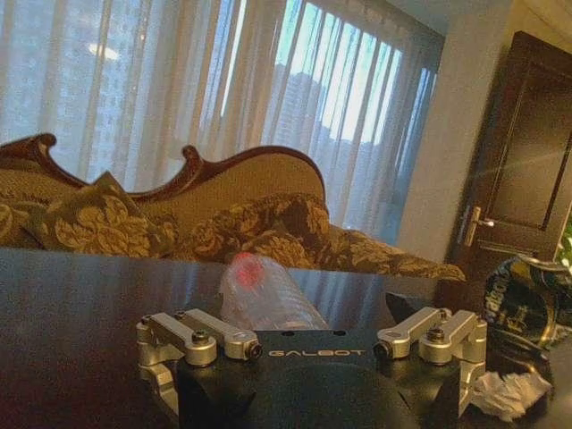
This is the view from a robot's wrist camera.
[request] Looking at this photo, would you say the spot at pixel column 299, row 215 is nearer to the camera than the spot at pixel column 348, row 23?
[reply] yep
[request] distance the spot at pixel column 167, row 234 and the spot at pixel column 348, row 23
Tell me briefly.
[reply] 2.14 meters
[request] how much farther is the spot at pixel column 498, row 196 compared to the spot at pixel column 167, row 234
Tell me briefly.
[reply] Estimated 0.70 meters.
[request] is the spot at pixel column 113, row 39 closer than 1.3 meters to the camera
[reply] nope
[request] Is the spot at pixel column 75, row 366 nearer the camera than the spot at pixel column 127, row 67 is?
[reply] yep
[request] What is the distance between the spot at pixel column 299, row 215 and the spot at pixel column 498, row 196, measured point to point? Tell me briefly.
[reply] About 1.31 meters apart.
